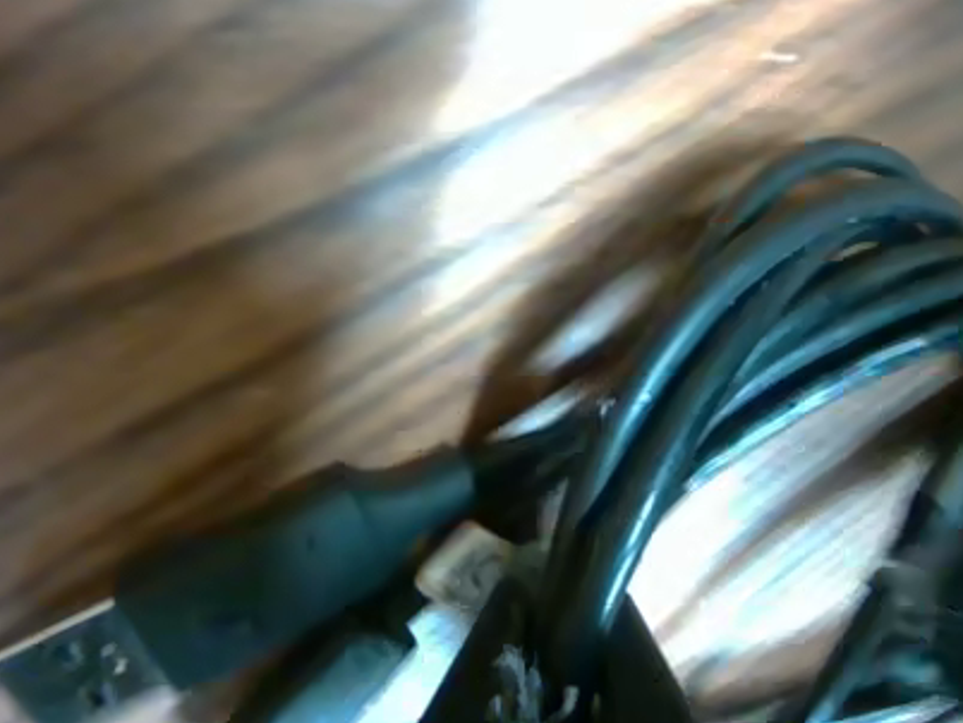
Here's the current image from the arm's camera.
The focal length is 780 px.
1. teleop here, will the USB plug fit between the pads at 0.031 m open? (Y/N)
Y
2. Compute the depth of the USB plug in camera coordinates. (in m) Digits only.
0.082
